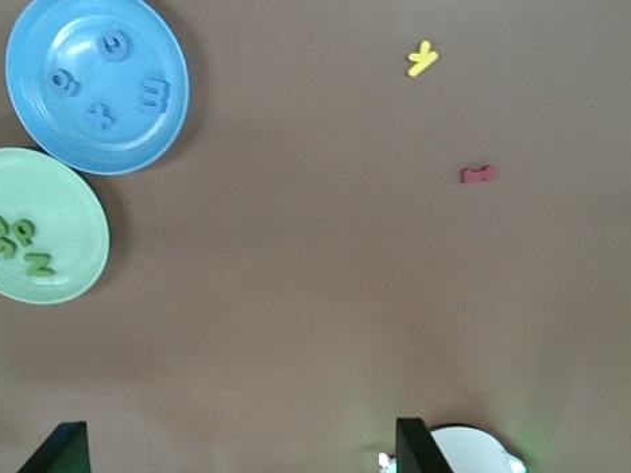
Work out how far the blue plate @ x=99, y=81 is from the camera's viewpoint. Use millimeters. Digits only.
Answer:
571
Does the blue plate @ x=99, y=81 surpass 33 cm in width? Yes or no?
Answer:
No
